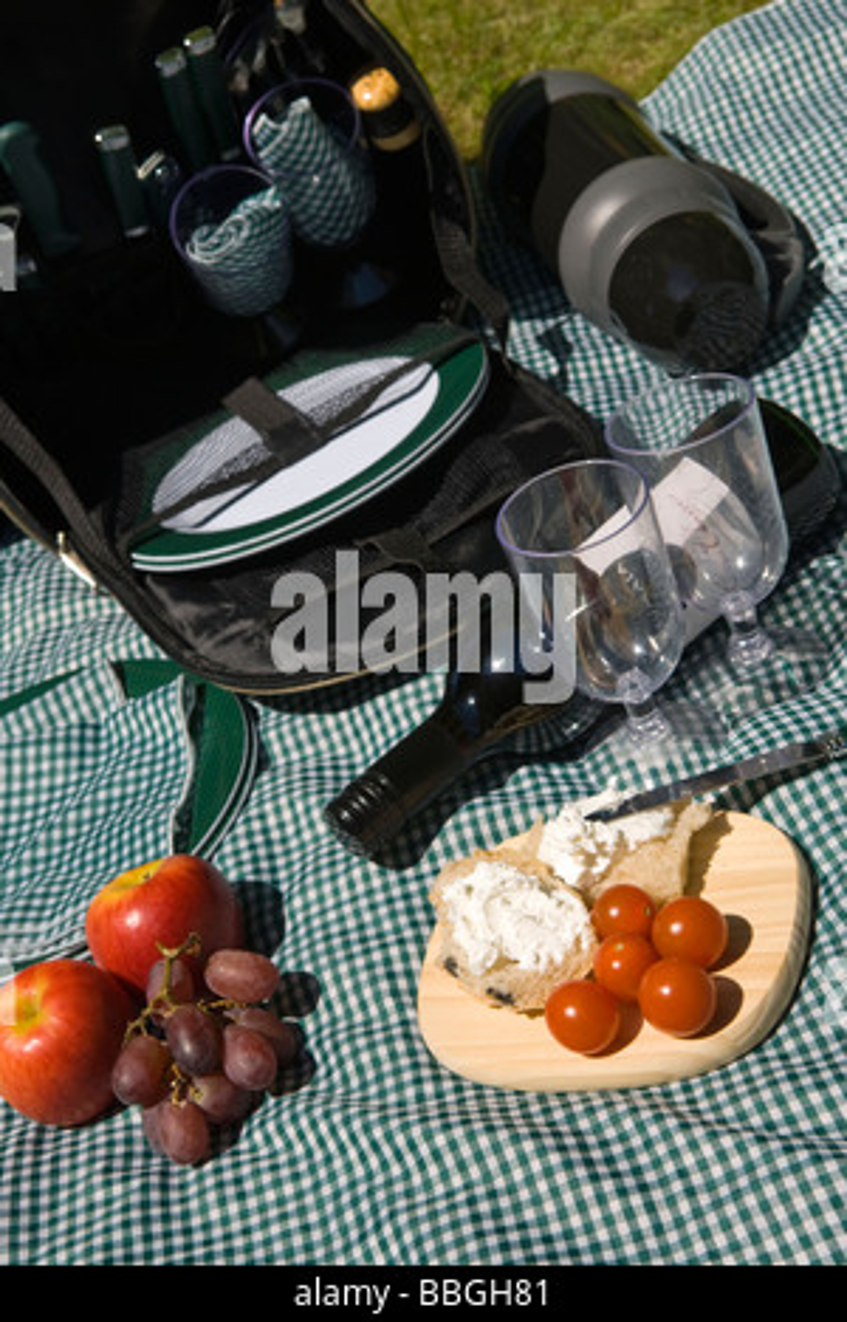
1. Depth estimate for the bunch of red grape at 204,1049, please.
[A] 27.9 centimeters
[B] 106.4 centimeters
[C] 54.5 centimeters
B
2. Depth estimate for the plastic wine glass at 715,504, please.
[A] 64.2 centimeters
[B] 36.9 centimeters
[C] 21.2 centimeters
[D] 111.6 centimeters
D
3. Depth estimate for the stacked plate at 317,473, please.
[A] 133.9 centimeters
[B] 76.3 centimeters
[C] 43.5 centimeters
A
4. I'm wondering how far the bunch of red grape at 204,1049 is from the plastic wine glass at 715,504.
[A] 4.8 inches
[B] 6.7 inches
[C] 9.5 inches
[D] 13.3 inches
D
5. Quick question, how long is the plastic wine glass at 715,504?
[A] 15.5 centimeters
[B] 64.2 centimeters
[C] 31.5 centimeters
A
